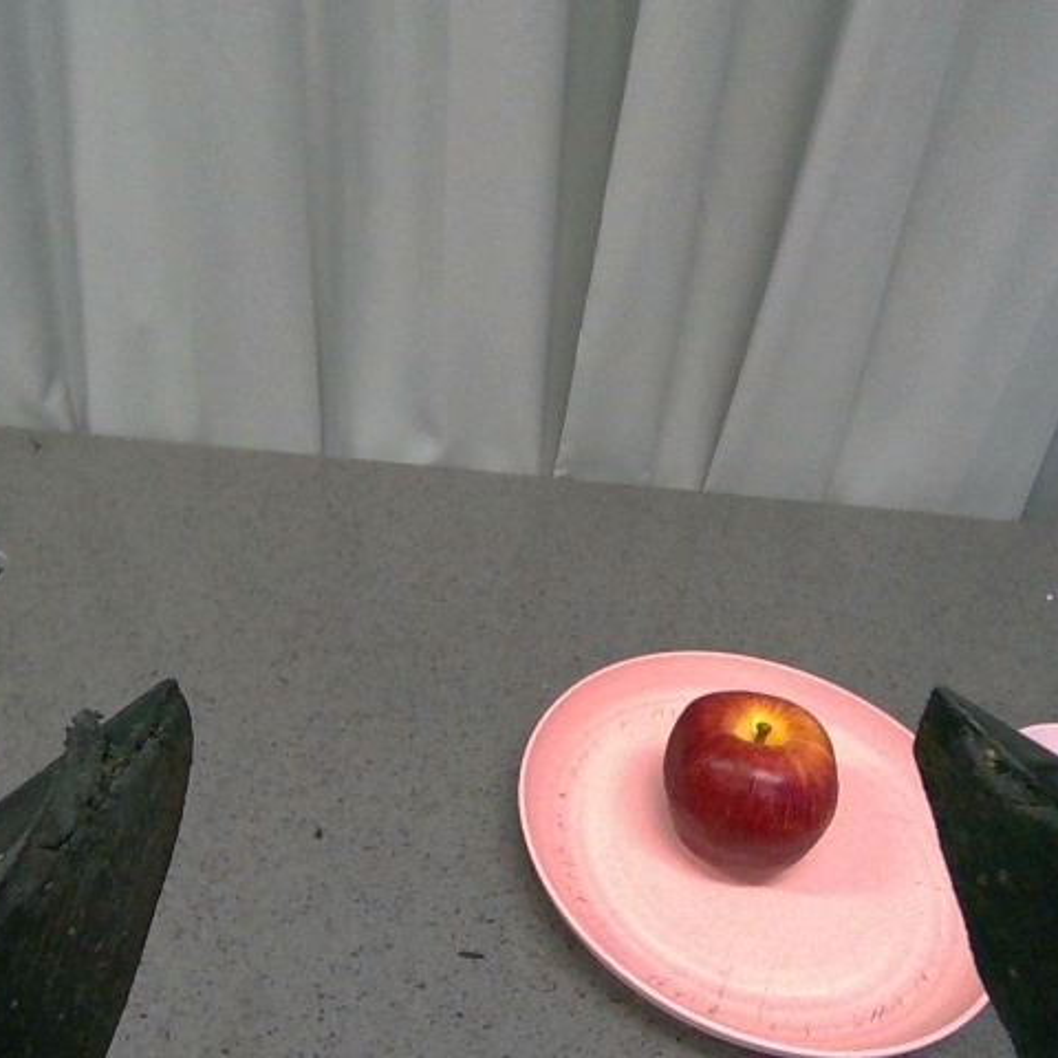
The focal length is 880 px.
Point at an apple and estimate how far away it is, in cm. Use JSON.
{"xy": [752, 761], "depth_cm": 38.2}
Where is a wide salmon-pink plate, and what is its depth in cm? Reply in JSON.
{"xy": [840, 957], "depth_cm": 37.9}
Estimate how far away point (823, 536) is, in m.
0.695
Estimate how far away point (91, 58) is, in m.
0.604
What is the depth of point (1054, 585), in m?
0.659
